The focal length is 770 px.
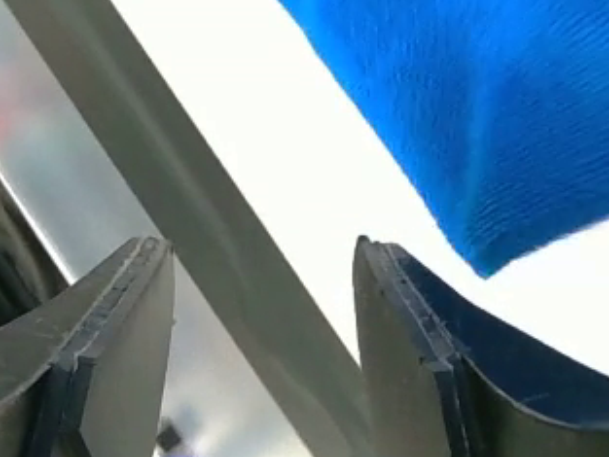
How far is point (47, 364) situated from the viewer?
8.3cm

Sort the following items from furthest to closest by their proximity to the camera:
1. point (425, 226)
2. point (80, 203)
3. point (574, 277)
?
point (80, 203) > point (425, 226) > point (574, 277)

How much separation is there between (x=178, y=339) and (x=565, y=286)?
1.327 ft

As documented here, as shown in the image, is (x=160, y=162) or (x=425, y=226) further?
(x=160, y=162)

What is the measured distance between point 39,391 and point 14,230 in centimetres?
97.0

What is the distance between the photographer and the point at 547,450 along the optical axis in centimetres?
5.7

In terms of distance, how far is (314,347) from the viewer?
34.1 centimetres

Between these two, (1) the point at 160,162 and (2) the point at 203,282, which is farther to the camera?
(2) the point at 203,282

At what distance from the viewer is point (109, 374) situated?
0.314 ft

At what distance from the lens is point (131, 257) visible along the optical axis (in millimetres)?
128

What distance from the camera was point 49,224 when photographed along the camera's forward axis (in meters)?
0.723

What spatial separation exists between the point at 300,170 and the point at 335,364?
0.110 meters

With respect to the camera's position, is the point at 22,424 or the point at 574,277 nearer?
the point at 22,424

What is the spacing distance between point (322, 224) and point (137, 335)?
154mm

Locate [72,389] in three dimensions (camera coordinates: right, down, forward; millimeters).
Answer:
(-24, 16, 79)

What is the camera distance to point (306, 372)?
367 mm

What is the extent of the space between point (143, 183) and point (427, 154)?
26.5 cm

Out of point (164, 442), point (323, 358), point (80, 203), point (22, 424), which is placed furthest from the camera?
point (164, 442)

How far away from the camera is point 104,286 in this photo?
0.368 ft

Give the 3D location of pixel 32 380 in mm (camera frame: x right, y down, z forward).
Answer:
(-28, 15, 78)

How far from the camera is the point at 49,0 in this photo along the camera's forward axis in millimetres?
358

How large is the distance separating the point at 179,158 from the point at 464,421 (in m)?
0.274

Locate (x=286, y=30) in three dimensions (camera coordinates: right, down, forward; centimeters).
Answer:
(-0.5, -5.6, 21.1)
